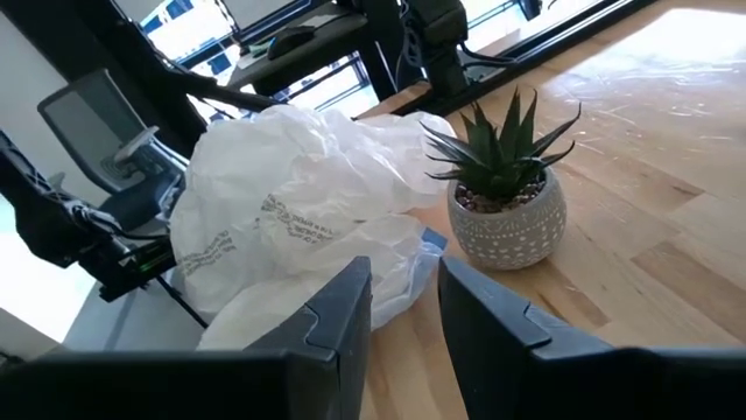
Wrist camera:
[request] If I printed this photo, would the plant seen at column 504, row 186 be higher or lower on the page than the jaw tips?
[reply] higher
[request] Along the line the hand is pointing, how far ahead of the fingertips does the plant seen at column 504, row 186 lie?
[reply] ~173mm
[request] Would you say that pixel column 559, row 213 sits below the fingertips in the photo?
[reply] no
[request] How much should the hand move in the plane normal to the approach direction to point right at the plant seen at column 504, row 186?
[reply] right 86mm and down 25mm
